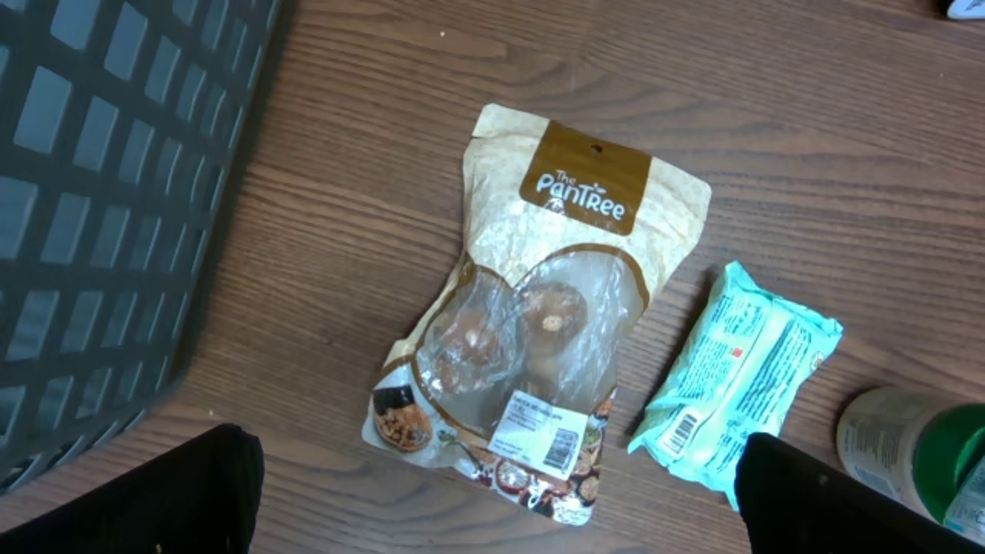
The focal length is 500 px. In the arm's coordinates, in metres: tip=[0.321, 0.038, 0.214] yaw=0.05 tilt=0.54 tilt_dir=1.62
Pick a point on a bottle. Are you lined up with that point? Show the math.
Bottle: at (911, 433)
Where the gripper would land: (492, 365)
Offset right in the picture ≈ 0.218 m
Offset up in the picture ≈ -0.032 m
Picture right, in the arm's axes = (cos(yaw), sin(yaw)) = (cos(0.05), sin(0.05)) = (0.999, 0.050)
Picture up, in the arm's axes = (-sin(yaw), cos(yaw)) = (-0.050, 0.999)
Move = offset right * picture right + offset up * picture up = 0.218 * (0.999, 0.050) + (-0.032) * (-0.050, 0.999) = (0.219, -0.021) m
Target = tip + move = (0.321, 0.038) + (0.219, -0.021) = (0.540, 0.017) m
Distance to move = sqrt(0.219^2 + (-0.021)^2) = 0.220 m
Lined up (within 0.02 m)? 0.220 >= 0.02, so no
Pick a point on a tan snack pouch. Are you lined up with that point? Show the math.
Tan snack pouch: at (490, 402)
Where the gripper would land: (492, 365)
Offset right in the picture ≈ -0.001 m
Offset up in the picture ≈ -0.021 m
Picture right, in the arm's axes = (cos(yaw), sin(yaw)) = (cos(0.05), sin(0.05)) = (0.999, 0.050)
Picture up, in the arm's axes = (-sin(yaw), cos(yaw)) = (-0.050, 0.999)
Move = offset right * picture right + offset up * picture up = -0.001 * (0.999, 0.050) + (-0.021) * (-0.050, 0.999) = (0.000, -0.021) m
Target = tip + move = (0.321, 0.038) + (0.000, -0.021) = (0.321, 0.017) m
Distance to move = sqrt(0.000^2 + (-0.021)^2) = 0.021 m
Lined up (within 0.02 m)? 0.021 >= 0.02, so no
